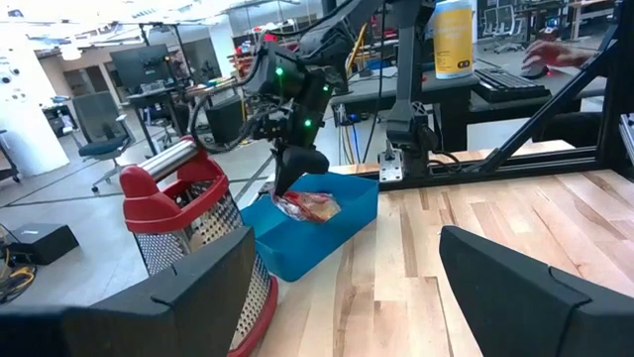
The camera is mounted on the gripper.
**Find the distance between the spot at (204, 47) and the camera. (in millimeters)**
4891 mm

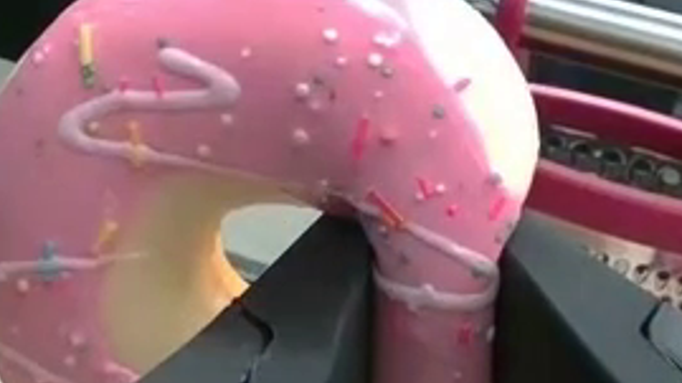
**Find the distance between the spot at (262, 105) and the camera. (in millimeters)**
93 mm

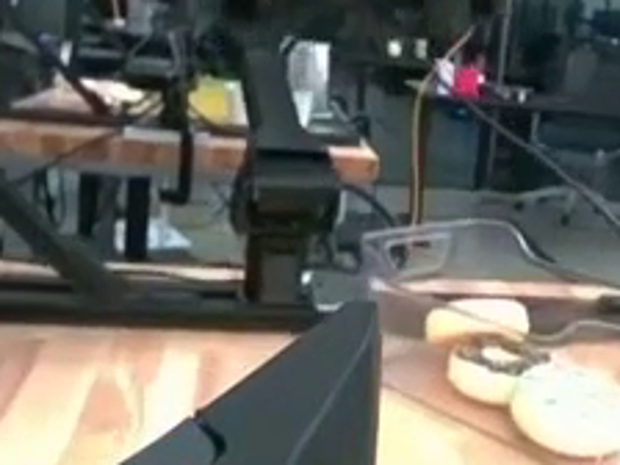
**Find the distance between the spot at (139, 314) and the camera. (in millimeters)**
786 mm

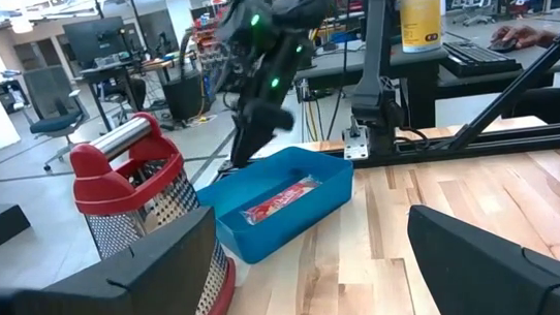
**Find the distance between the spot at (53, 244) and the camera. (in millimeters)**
2557 mm

